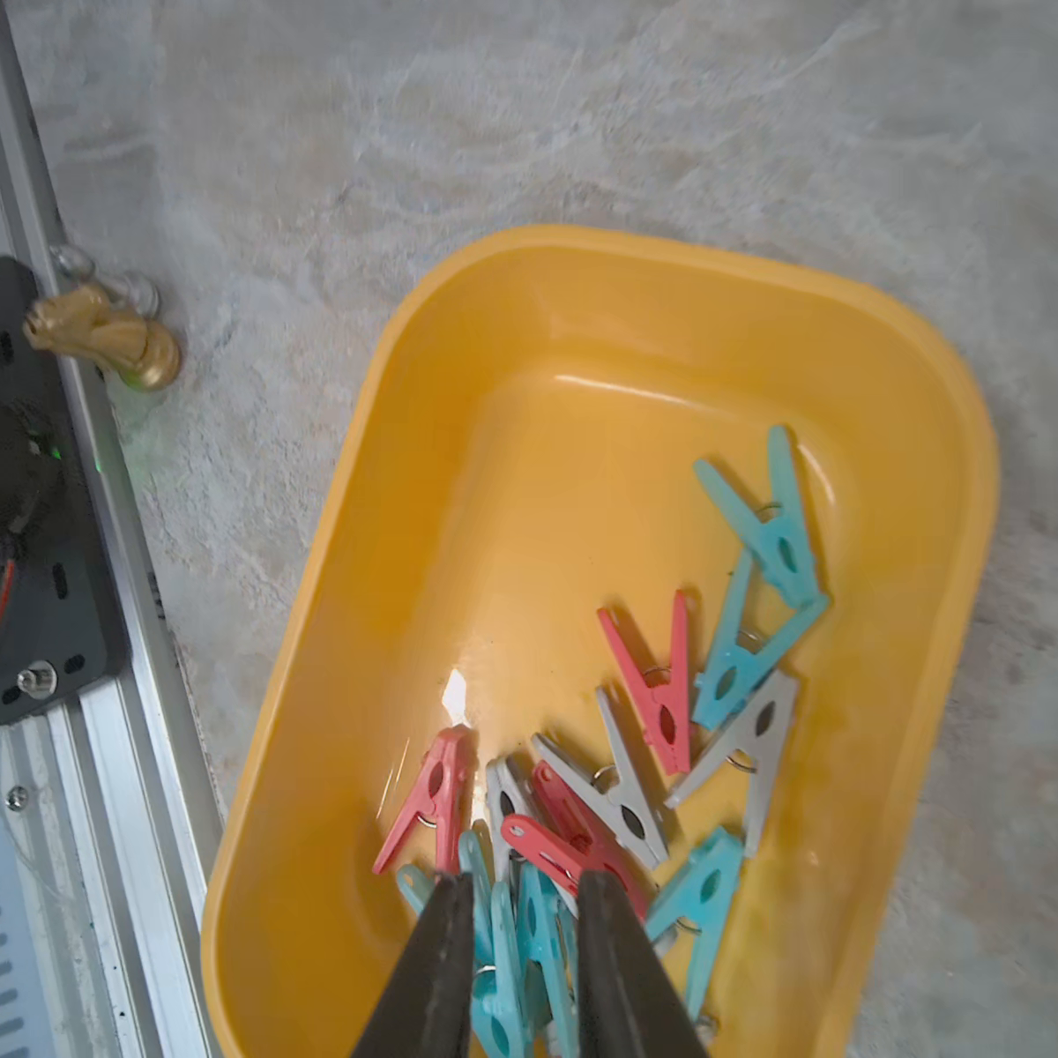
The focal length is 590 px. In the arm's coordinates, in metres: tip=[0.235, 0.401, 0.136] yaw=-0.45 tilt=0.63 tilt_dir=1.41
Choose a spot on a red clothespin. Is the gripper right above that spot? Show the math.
Red clothespin: at (665, 703)
Spot straight below the gripper: (594, 766)
Offset right in the image ≈ 0.024 m
Offset up in the image ≈ 0.022 m
Image right, in the arm's axes = (cos(yaw), sin(yaw)) = (cos(-0.45), sin(-0.45)) = (0.900, -0.435)
Image up, in the arm's axes = (-sin(yaw), cos(yaw)) = (0.435, 0.900)
Move = offset right * image right + offset up * image up = 0.024 * (0.900, -0.435) + 0.022 * (0.435, 0.900) = (0.031, 0.009) m
New position = tip + move = (0.235, 0.401) + (0.031, 0.009) = (0.266, 0.410) m
Length of the move = sqrt(0.031^2 + 0.009^2) = 0.032 m
Lined up (within 0.02 m)? 0.032 >= 0.02, so no
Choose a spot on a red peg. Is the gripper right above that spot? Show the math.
Red peg: at (577, 824)
Spot straight below the gripper: (594, 766)
Offset right in the image ≈ -0.007 m
Offset up in the image ≈ -0.019 m
Image right, in the arm's axes = (cos(yaw), sin(yaw)) = (cos(-0.45), sin(-0.45)) = (0.900, -0.435)
Image up, in the arm's axes = (-sin(yaw), cos(yaw)) = (0.435, 0.900)
Move = offset right * image right + offset up * image up = -0.007 * (0.900, -0.435) + (-0.019) * (0.435, 0.900) = (-0.015, -0.014) m
New position = tip + move = (0.235, 0.401) + (-0.015, -0.014) = (0.220, 0.387) m
Length of the move = sqrt((-0.015)^2 + (-0.014)^2) = 0.021 m
Lined up (within 0.02 m)? 0.021 >= 0.02, so no
